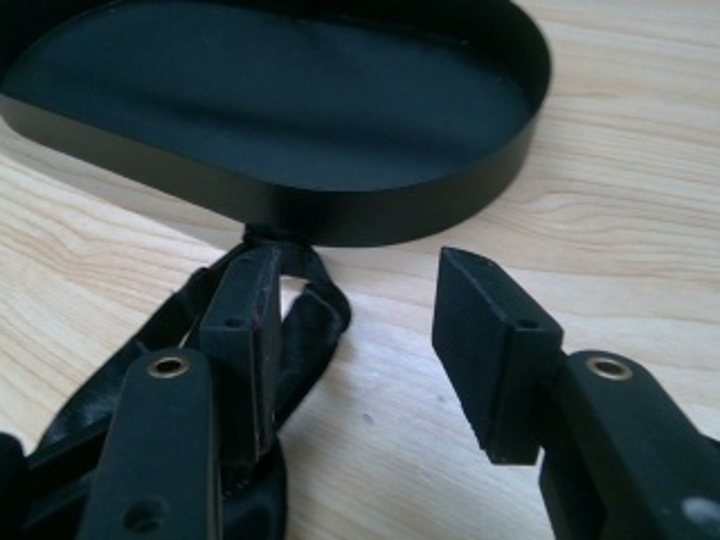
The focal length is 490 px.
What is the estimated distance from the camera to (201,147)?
217 millimetres

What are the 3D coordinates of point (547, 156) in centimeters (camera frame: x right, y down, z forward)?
(7.6, -4.7, 20.7)

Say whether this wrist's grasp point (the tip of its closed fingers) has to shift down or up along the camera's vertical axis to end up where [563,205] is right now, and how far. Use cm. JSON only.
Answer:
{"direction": "up", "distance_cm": 3.1}

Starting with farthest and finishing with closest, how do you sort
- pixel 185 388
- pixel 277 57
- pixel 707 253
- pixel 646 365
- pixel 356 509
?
pixel 277 57, pixel 707 253, pixel 646 365, pixel 356 509, pixel 185 388

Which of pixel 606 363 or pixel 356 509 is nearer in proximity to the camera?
pixel 606 363

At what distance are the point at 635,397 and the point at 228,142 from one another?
194 mm

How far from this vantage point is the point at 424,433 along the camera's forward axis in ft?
0.470

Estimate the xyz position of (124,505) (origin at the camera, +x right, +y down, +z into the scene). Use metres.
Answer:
(-0.023, 0.023, 0.046)

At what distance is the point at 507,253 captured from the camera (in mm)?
179

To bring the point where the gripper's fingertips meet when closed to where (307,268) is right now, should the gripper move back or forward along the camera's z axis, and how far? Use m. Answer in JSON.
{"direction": "forward", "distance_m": 0.056}

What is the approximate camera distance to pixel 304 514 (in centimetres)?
13.1

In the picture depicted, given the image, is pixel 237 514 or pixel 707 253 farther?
pixel 707 253

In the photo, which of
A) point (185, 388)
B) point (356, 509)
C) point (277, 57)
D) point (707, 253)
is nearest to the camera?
point (185, 388)

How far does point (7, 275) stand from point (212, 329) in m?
0.160

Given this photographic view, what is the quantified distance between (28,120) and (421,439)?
0.714ft

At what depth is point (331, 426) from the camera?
145 mm

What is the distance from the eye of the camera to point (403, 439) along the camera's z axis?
0.142 m

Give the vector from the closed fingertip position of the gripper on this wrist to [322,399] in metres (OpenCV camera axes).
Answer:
(-0.011, 0.033, 0.037)

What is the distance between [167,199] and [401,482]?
144 mm

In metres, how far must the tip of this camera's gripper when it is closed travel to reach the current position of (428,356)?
0.054

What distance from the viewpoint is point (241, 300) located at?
8.1 cm

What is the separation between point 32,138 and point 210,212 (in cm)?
11.1

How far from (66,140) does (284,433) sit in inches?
6.54

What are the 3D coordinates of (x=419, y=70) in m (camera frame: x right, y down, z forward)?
(0.028, -0.097, 0.241)

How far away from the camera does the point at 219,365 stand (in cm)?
7.2

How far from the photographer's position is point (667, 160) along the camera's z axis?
203 millimetres

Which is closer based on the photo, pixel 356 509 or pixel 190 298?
pixel 356 509
